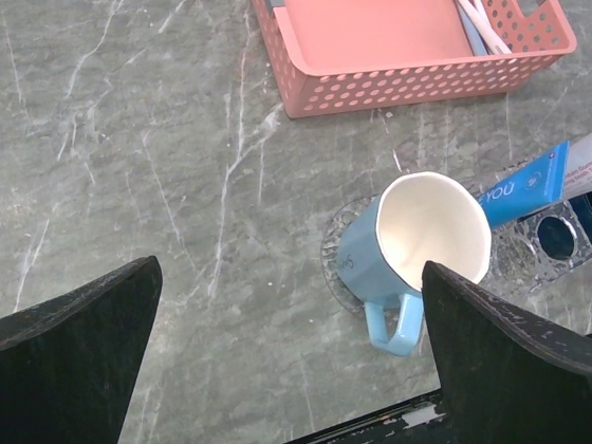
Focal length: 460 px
Input: Could you estimate how far the spot at pixel (217, 173) is from the camera? A rough figure will do. Use a full sentence.
Output: The estimated depth of the spot at pixel (217, 173) from the camera is 39cm.
Input: Relative to the camera, is the spot at pixel (486, 431) farther off than the spot at pixel (213, 313)?
Output: Nope.
Input: Could you estimate how far the spot at pixel (118, 155) is from the camera? A rough figure will do. Use a full sentence.
Output: The spot at pixel (118, 155) lies at roughly 37cm from the camera.
